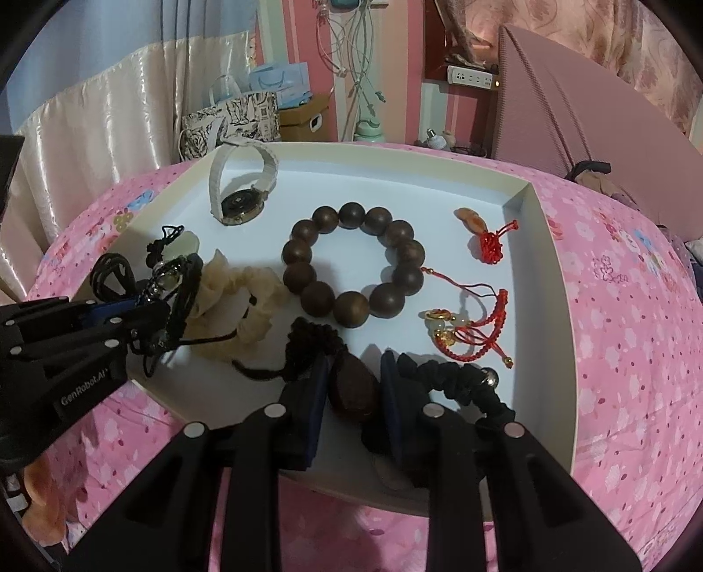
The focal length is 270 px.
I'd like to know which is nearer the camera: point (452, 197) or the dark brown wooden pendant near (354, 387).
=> the dark brown wooden pendant near (354, 387)
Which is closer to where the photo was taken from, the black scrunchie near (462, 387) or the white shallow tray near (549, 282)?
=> the black scrunchie
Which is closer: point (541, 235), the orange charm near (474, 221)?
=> point (541, 235)
